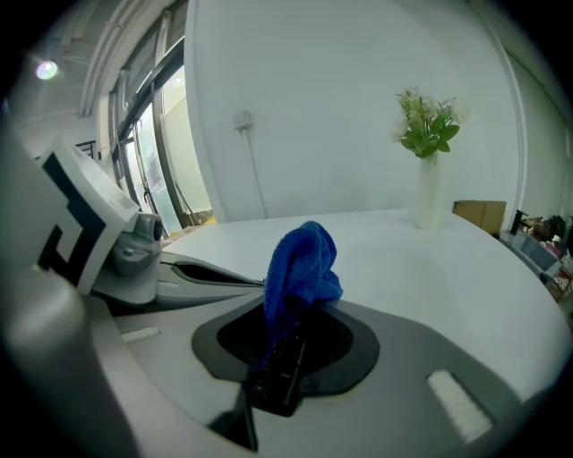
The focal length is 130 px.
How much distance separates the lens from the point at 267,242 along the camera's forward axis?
1.251 ft

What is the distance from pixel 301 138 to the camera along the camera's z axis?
0.55 m

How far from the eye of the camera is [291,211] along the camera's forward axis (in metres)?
0.71

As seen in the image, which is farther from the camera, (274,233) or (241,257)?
(274,233)

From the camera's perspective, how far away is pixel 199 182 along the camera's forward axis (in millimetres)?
1227

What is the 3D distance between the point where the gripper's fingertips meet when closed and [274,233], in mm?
337

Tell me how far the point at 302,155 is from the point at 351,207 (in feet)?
1.11

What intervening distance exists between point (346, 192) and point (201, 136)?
34.34 inches

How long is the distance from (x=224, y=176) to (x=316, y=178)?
0.53m

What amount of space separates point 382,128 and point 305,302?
0.69 metres

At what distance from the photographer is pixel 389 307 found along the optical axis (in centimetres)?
13.7

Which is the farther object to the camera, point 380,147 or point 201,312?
point 380,147

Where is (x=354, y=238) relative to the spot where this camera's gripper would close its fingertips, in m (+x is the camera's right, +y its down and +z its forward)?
(0.168, -0.021, 0.201)

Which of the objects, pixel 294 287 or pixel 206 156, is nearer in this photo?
pixel 294 287

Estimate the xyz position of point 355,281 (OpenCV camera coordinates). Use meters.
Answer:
(0.107, 0.089, 0.193)

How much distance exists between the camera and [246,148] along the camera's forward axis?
25.05 inches

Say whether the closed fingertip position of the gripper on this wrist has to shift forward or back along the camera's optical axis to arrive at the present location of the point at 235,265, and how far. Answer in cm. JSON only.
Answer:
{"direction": "forward", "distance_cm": 19.5}

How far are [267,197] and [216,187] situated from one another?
34.6cm

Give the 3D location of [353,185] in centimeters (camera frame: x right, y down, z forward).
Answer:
(29.4, -17.9, 56.5)

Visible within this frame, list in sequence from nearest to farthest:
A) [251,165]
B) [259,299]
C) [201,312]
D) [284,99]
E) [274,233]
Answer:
[201,312], [259,299], [274,233], [284,99], [251,165]

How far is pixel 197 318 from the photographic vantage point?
0.06 metres

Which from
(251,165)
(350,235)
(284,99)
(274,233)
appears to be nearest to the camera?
(350,235)

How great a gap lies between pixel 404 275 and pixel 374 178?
0.49 m

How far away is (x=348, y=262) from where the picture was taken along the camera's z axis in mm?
236

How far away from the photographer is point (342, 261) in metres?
0.24

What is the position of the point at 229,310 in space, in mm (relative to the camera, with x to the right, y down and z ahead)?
(-35, 51, 69)

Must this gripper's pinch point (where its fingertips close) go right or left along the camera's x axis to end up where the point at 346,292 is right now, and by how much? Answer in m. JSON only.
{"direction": "right", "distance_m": 0.093}
